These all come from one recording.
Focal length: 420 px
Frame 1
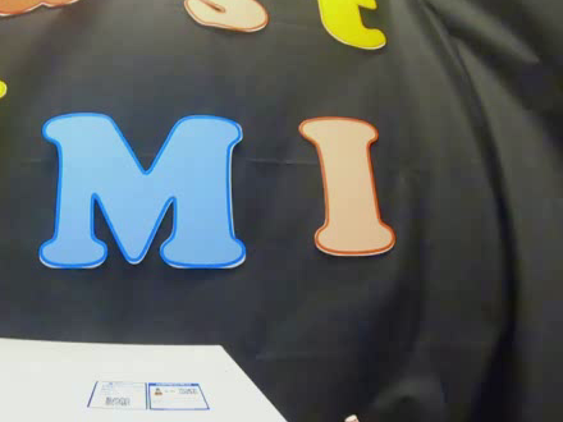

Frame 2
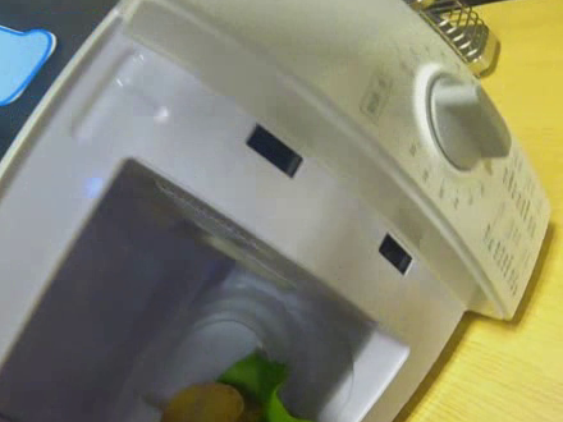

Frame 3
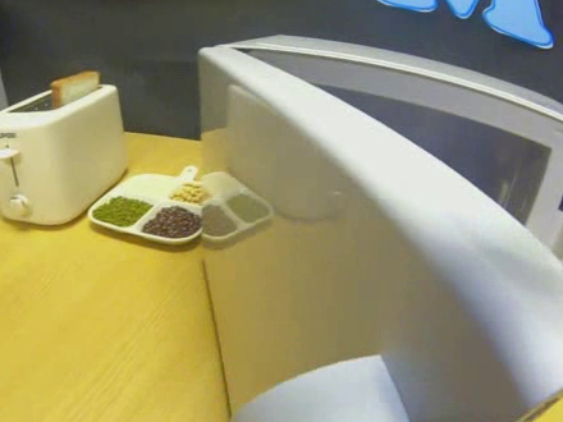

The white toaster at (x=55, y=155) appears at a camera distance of forty-three centimetres.
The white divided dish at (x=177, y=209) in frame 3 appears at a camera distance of fifty-two centimetres.
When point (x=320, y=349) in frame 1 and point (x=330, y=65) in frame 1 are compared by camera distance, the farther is point (x=330, y=65) in frame 1.
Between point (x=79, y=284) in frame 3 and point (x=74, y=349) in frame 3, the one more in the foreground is point (x=74, y=349) in frame 3.
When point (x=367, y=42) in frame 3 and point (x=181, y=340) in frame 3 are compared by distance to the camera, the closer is point (x=181, y=340) in frame 3.
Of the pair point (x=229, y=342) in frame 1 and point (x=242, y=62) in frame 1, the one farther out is point (x=242, y=62) in frame 1.
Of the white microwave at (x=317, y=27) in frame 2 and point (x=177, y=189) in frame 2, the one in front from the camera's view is the white microwave at (x=317, y=27) in frame 2.
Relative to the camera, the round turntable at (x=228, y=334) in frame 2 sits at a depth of thirty-three centimetres.
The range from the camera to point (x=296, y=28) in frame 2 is eleven centimetres.
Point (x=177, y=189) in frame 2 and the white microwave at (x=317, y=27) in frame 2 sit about eight centimetres from each other.
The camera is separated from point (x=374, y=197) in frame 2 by seventeen centimetres.
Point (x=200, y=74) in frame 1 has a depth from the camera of seventy-five centimetres.
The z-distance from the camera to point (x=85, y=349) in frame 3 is thirty centimetres.
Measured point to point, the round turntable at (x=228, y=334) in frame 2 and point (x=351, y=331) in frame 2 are thirteen centimetres apart.
